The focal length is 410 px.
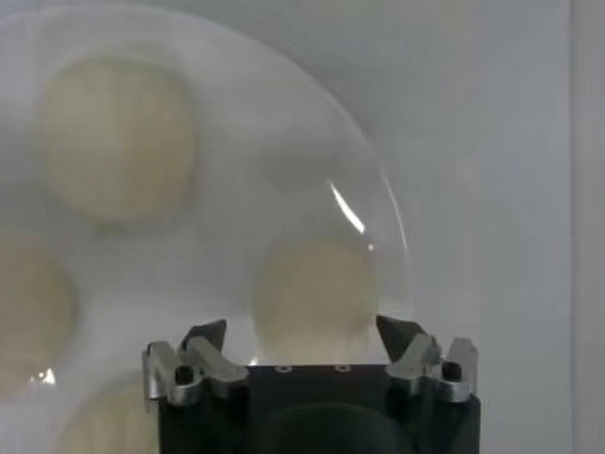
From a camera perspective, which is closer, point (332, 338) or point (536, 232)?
point (332, 338)

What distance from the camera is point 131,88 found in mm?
209

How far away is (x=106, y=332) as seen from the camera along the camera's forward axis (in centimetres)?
21.2

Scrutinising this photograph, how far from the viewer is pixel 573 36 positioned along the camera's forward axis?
1.174 feet

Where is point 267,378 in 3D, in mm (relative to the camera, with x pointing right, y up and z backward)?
(-14, -59, -157)

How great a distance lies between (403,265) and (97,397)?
0.634 feet

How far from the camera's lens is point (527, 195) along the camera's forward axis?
0.339m

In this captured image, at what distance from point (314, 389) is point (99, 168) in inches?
6.14

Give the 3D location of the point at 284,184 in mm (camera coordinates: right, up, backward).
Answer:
(-11, 26, -246)

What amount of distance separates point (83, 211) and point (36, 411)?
0.105 metres

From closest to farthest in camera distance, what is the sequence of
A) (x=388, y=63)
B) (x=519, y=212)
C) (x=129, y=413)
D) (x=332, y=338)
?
(x=129, y=413)
(x=332, y=338)
(x=388, y=63)
(x=519, y=212)

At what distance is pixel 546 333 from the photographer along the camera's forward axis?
349mm

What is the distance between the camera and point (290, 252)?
0.251m

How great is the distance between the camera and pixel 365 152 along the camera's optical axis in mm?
249

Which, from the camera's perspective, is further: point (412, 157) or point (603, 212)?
point (603, 212)

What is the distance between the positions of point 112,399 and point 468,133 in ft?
0.983

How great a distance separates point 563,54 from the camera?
1.165 ft

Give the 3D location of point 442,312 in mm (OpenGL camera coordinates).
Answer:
(104, -64, -305)

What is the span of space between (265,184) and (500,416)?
0.880 ft

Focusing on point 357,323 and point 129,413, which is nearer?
point 129,413

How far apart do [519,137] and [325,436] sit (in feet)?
0.989

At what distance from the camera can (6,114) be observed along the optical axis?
0.189 metres

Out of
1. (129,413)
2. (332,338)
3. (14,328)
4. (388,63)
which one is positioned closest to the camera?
(14,328)
